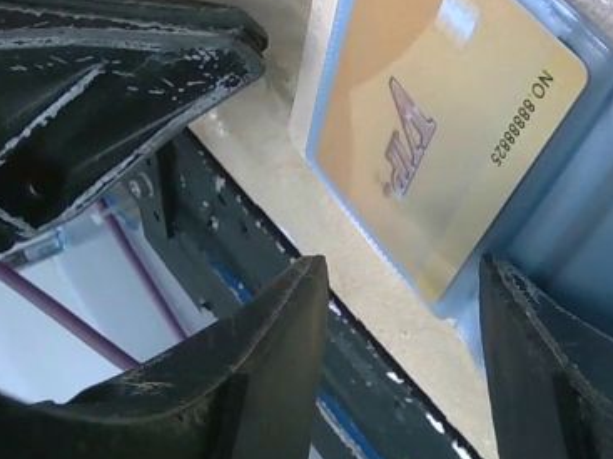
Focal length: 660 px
the depth at point column 44, row 12, in centimeters?

15.3 centimeters.

What is the distance between point column 84, row 262 and point column 301, row 342, measured point to point, in centimeters?

57.8 centimeters.

Need the closer of point column 192, row 15 and point column 84, row 262 to the camera.

Point column 192, row 15.

How far does the camera sit from point column 301, row 342, in centimeters?

12.0 centimeters.

Point column 74, row 246 or point column 101, row 37: which one is farther away from the camera?

Point column 74, row 246.

